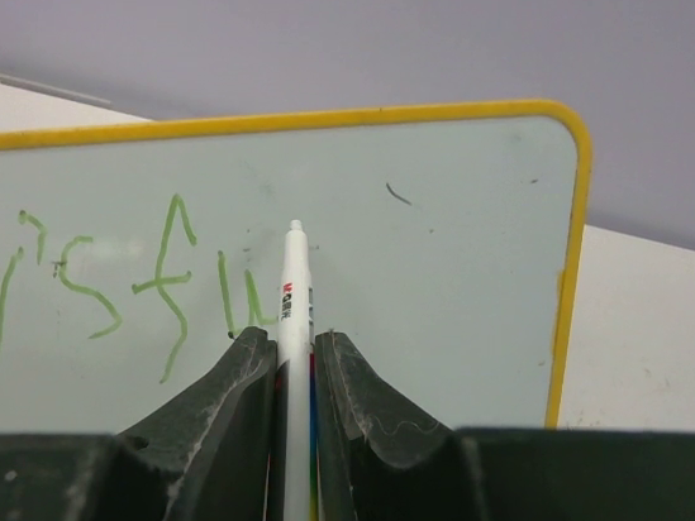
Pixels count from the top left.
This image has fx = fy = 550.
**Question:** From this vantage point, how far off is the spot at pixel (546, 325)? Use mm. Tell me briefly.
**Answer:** Somewhere near 249 millimetres.

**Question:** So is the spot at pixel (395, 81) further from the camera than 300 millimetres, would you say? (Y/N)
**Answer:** Y

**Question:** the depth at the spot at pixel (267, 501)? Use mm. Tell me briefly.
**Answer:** Estimated at 107 millimetres.

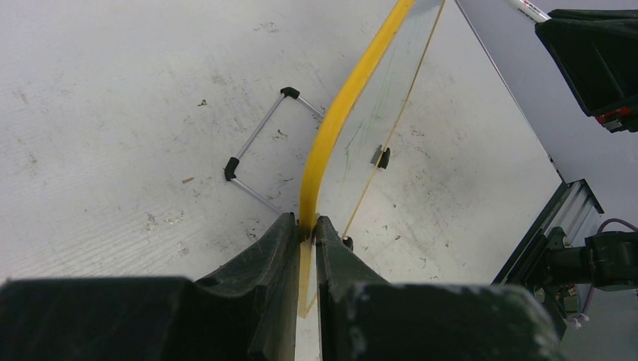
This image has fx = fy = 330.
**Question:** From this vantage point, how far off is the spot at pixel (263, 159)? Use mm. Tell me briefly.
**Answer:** Somewhere near 379 millimetres.

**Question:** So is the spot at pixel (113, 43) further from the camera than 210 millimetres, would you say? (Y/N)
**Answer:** Y

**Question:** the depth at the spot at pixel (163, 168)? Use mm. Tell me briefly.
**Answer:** Estimated at 322 millimetres.

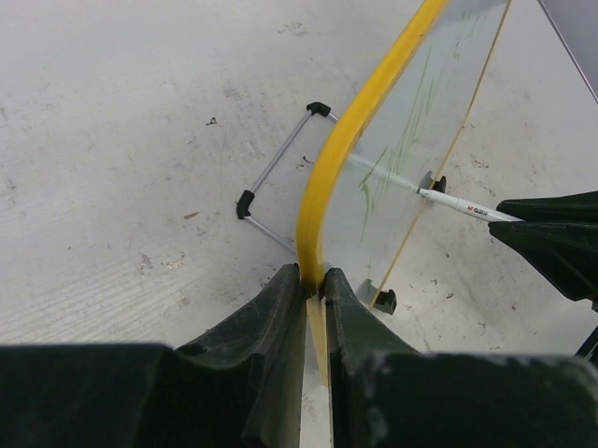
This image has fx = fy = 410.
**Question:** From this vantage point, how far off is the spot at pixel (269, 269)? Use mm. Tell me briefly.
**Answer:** Somewhere near 359 millimetres.

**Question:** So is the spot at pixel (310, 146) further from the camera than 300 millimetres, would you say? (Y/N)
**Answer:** Y

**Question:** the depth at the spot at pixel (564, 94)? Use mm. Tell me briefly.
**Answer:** Estimated at 631 millimetres.

